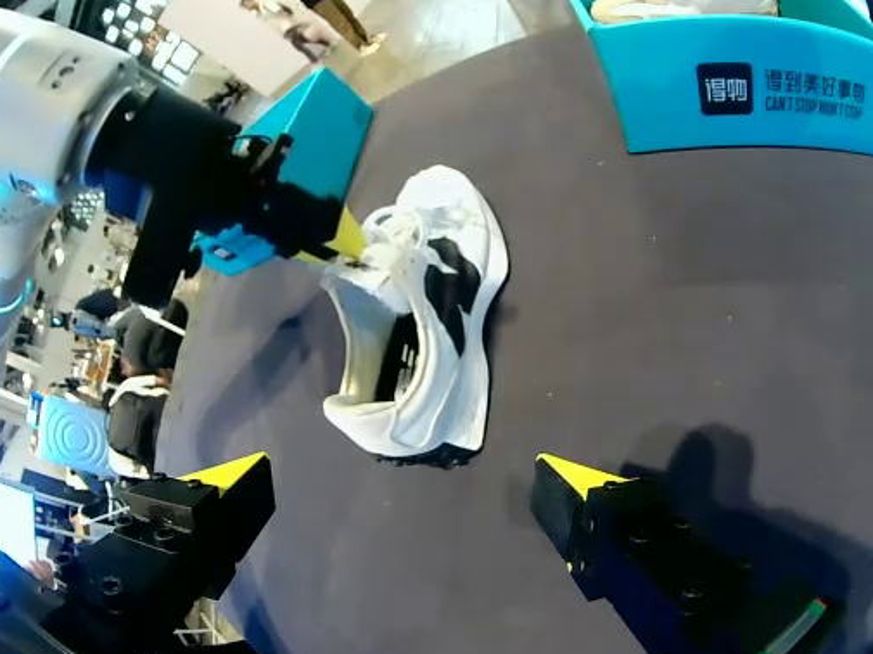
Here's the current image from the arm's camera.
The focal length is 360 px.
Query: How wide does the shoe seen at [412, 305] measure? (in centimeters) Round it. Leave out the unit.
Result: 12
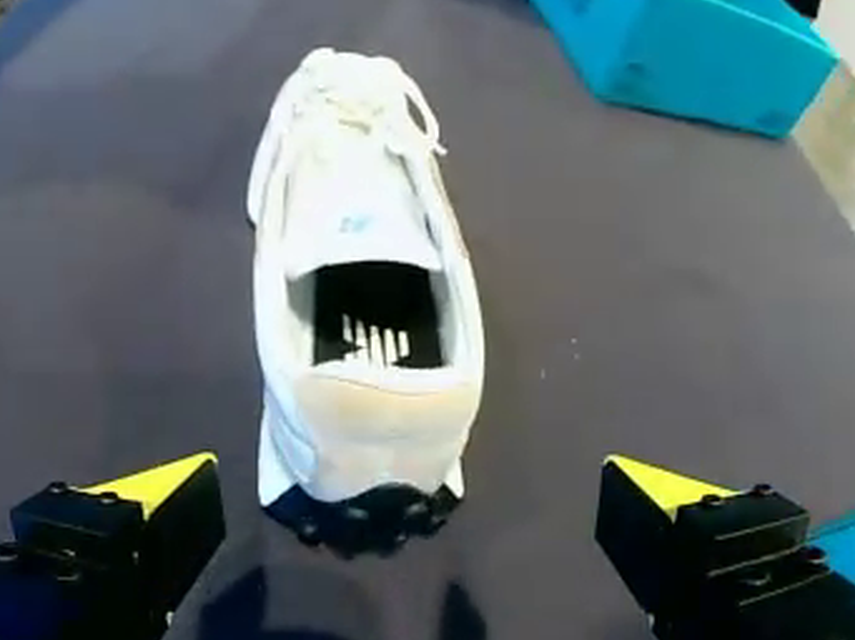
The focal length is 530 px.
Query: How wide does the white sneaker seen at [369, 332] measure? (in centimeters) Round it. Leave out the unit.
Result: 8
